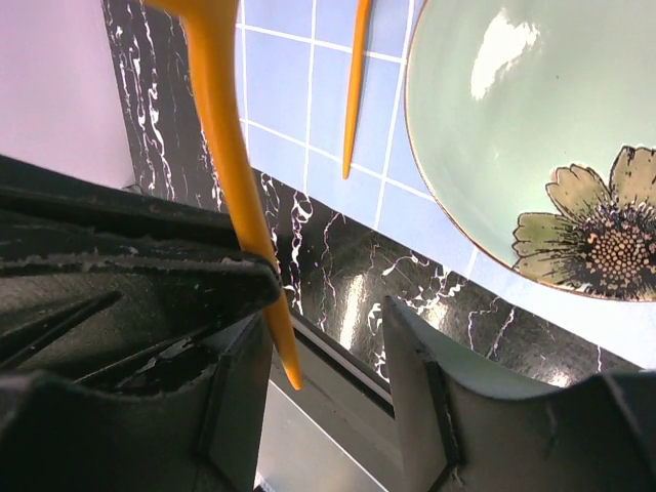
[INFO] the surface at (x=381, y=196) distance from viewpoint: 12 in
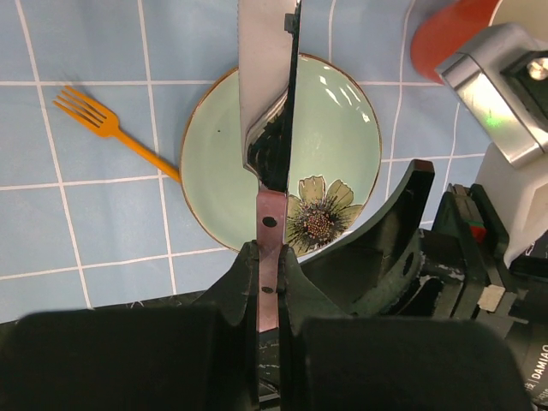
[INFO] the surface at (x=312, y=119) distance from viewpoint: 13 in
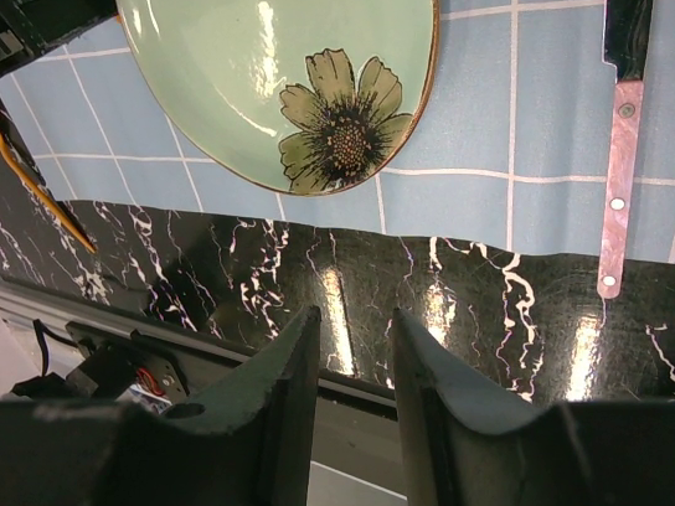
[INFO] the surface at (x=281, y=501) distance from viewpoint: 3 in
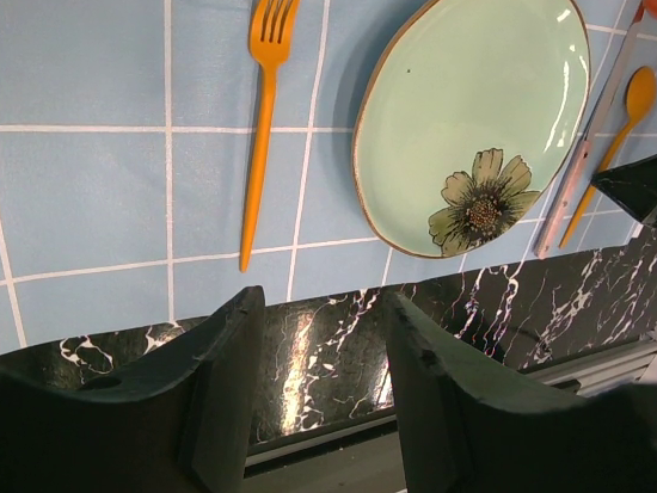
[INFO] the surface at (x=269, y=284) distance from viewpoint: 13 in
